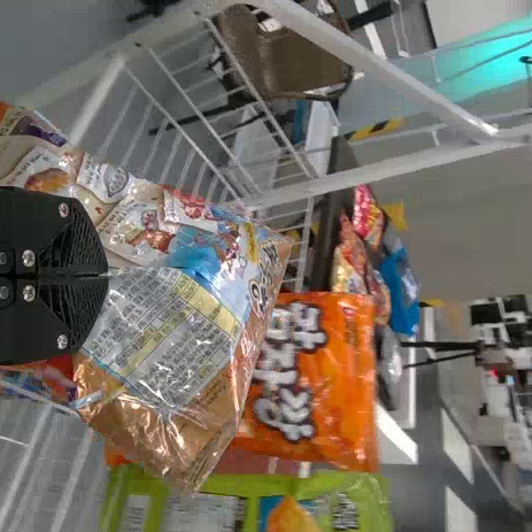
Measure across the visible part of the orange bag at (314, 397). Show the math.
True size ≈ 15.0 cm
Edge pixels: (303, 460), (334, 293)
Size in the image = √((334 − 303)² + (460 − 293)²) = 170 px
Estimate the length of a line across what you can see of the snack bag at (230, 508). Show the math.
True size ≈ 22.5 cm
Edge pixels: (103, 508), (388, 508)
Size in the image = 388 − 103 = 285 px
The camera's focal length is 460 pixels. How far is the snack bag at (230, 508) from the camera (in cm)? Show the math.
Depth = focal length × true size / size in the image = 460 × 22.5 / 285 = 36.3 cm
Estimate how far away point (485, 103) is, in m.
2.097
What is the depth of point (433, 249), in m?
2.176
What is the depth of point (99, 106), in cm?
41.8
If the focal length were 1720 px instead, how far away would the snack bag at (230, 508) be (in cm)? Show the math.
Depth = focal length × true size / size in the image = 1720 × 22.5 / 285 = 135.8 cm
